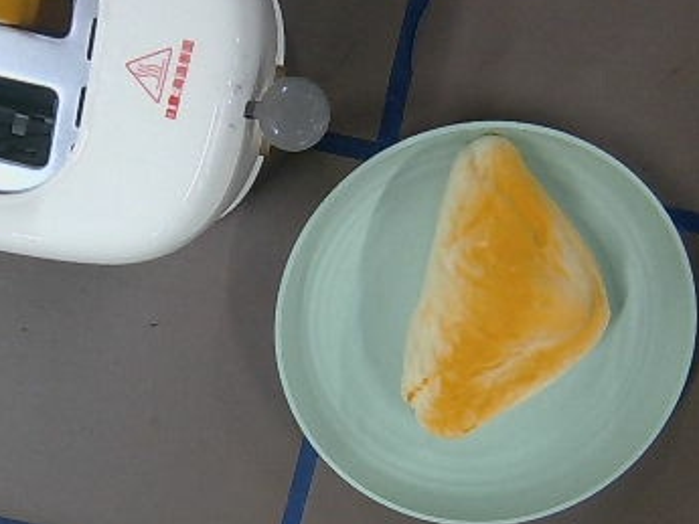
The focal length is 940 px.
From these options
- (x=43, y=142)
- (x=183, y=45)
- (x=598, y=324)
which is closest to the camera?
(x=183, y=45)

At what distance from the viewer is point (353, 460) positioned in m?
0.46

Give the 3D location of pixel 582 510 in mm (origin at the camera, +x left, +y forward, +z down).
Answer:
(-120, 489, 129)

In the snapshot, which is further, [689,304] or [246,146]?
[689,304]

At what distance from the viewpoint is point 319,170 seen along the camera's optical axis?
0.46 meters

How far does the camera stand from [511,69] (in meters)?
0.45

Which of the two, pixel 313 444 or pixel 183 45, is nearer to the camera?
pixel 183 45

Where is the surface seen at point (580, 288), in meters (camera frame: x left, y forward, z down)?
(-0.103, 0.431, 0.012)

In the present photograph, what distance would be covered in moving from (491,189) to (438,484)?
0.15 m

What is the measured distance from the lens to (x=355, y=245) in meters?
0.46

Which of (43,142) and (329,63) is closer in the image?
(43,142)

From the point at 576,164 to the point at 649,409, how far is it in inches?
4.87

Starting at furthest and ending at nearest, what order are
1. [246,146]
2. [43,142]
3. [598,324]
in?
[598,324] > [43,142] > [246,146]

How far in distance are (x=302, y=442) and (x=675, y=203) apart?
21.6 centimetres

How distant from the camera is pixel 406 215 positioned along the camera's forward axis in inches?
17.99

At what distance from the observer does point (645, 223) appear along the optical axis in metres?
0.45

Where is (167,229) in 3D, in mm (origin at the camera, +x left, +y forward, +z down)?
(60, 307, -11)

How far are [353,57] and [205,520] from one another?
9.76 inches

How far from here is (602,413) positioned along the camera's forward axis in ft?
1.54

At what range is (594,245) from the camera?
1.518 feet

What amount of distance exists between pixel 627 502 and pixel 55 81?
0.35m

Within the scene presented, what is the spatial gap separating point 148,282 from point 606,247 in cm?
22.3

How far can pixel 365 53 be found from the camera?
44.8 cm
